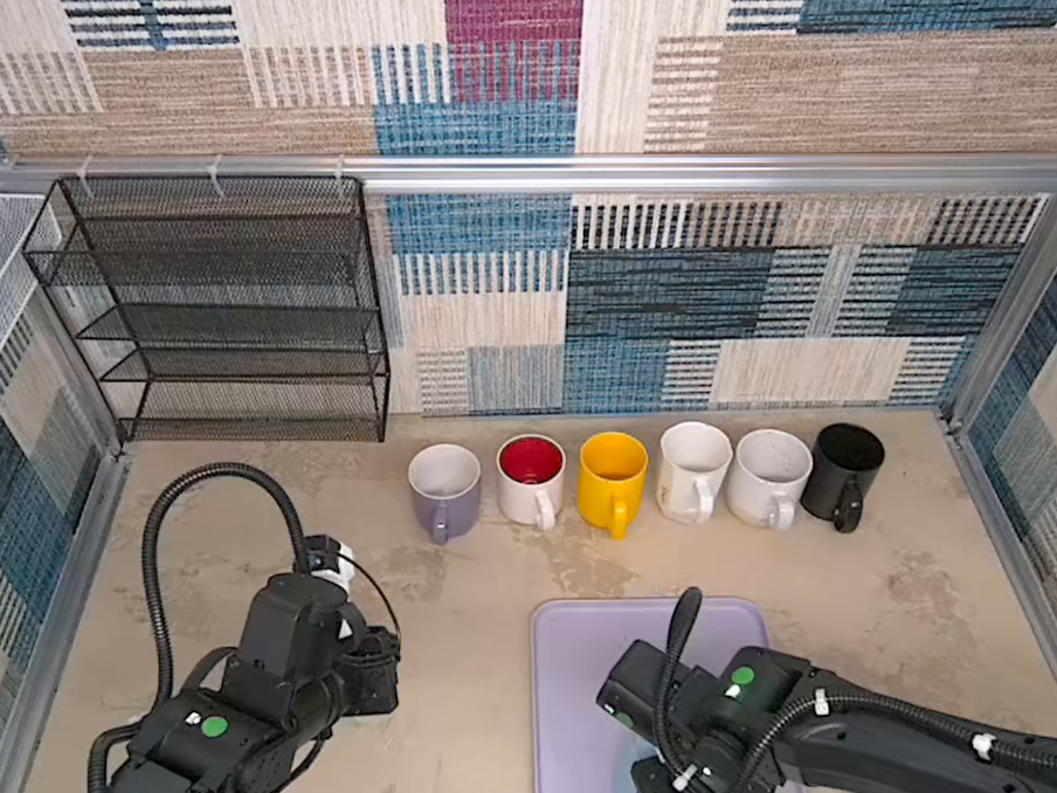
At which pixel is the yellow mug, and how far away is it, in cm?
(614, 462), 109.2 cm
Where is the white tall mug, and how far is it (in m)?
(696, 453), 1.078 m
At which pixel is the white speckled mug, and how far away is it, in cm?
(772, 466), 111.1 cm
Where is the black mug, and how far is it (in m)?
(847, 455), 1.070 m
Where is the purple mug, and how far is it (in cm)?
(444, 476), 109.7 cm
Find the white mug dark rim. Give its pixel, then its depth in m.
(531, 466), 1.109 m
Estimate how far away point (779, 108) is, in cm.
93.3
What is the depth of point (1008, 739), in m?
0.496
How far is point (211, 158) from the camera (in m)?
0.947
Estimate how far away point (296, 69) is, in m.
0.889
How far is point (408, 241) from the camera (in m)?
1.062
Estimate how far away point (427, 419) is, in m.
1.268
